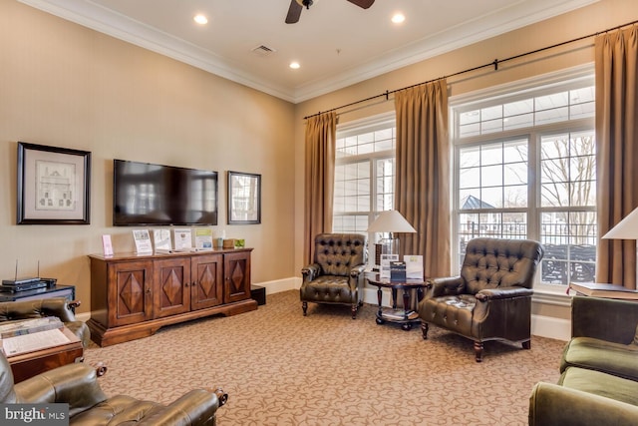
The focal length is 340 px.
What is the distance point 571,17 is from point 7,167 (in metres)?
5.95

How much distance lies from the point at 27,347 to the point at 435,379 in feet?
8.82

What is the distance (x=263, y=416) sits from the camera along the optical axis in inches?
86.5

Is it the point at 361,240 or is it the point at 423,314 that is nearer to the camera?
the point at 423,314

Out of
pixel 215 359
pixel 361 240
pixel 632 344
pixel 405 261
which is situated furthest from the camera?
pixel 361 240

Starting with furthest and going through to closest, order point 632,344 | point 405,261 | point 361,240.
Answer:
point 361,240 → point 405,261 → point 632,344

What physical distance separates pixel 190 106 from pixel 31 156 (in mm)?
1988

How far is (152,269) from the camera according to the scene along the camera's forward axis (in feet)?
12.4

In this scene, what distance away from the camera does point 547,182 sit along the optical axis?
151 inches

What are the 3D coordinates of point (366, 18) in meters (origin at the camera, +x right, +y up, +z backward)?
(0.56, 2.32, -4.05)

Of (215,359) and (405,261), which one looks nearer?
(215,359)

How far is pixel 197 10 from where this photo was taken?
3.88 metres

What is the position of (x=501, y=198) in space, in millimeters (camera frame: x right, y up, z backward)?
(2249, 184, -4176)

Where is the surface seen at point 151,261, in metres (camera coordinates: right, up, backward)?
(-1.87, -0.54, -3.78)

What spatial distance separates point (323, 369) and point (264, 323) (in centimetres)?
148

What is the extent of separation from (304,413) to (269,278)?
3714 millimetres

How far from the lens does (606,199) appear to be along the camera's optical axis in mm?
3244

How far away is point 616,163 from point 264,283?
4831 millimetres

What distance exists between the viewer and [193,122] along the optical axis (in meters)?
4.84

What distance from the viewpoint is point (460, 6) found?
12.4ft

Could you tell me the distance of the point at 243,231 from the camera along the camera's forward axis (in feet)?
18.0

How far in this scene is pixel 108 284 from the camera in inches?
137

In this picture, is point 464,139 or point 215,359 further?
point 464,139
